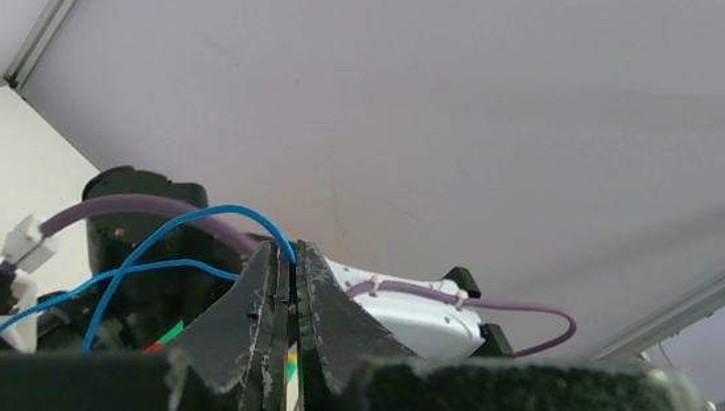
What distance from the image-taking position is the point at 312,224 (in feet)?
3.062

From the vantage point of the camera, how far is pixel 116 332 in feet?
1.079

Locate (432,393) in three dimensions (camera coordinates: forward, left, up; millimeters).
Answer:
(33, -4, -10)

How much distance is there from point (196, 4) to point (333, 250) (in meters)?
0.438

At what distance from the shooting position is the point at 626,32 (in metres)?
0.753

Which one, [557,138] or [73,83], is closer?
[557,138]

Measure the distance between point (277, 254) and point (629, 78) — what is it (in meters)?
0.762

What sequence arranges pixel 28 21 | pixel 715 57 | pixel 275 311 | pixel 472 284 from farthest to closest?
pixel 28 21 → pixel 715 57 → pixel 472 284 → pixel 275 311

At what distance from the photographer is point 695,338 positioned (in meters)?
2.952

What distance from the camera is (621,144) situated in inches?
31.95

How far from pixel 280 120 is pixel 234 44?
133mm

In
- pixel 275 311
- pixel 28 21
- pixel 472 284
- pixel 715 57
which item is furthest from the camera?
pixel 28 21

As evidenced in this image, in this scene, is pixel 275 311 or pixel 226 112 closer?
pixel 275 311

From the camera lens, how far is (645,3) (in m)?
0.737

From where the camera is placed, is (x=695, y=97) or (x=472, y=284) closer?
(x=472, y=284)

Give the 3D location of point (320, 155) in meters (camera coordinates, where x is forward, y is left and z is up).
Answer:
(0.884, 0.067, 0.078)

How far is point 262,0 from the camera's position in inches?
31.40

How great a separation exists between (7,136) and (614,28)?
0.868 m

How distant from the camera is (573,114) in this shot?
803 mm

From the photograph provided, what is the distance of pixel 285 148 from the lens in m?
0.886

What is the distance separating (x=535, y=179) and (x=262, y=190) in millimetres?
416

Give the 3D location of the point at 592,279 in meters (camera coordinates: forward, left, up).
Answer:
(0.901, -0.340, -0.110)

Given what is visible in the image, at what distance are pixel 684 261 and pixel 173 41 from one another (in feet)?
2.662
